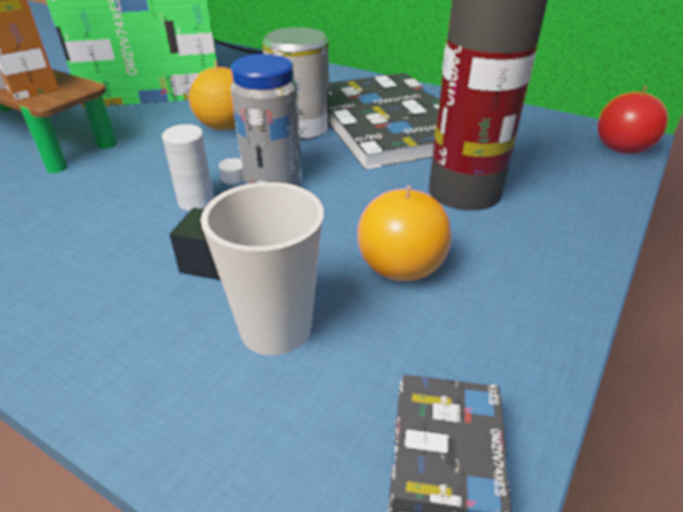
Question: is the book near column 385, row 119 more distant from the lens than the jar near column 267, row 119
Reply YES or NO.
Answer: YES

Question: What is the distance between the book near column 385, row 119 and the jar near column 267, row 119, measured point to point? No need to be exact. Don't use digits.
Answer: twenty centimetres

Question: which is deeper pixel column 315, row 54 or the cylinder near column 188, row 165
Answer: pixel column 315, row 54

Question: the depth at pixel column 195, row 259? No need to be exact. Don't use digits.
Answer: forty-three centimetres

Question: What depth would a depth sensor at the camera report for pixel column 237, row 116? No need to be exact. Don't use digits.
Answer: fifty centimetres

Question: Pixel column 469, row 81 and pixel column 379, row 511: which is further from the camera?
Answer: pixel column 469, row 81

